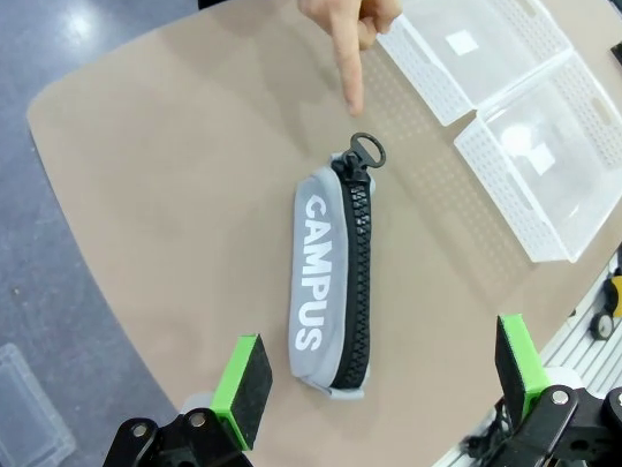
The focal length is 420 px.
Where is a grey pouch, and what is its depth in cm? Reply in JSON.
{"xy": [333, 269], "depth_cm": 37.0}
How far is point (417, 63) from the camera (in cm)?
48.6
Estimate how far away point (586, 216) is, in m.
0.520
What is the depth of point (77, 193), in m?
0.367
